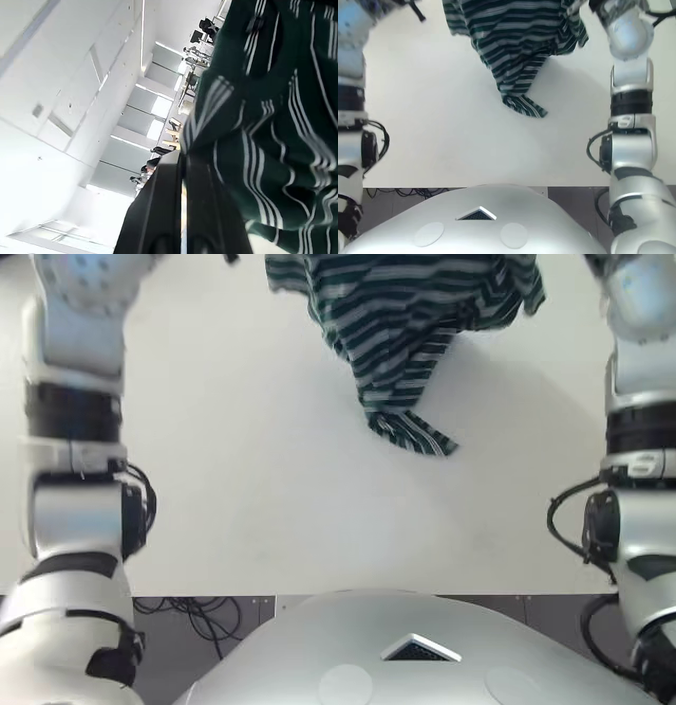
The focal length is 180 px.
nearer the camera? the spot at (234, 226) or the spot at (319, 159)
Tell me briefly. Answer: The nearer one is the spot at (234, 226).
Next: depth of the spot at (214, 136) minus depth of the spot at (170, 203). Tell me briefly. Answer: My estimate is 48 millimetres.
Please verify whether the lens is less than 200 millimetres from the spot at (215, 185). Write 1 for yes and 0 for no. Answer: 1
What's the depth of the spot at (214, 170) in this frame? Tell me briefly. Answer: Around 73 millimetres.
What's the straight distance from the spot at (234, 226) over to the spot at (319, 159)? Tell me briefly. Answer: Somewhere around 130 millimetres.
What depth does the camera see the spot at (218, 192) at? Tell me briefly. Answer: Close to 63 millimetres.
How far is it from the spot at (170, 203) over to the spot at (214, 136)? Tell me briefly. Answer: It's about 60 millimetres.
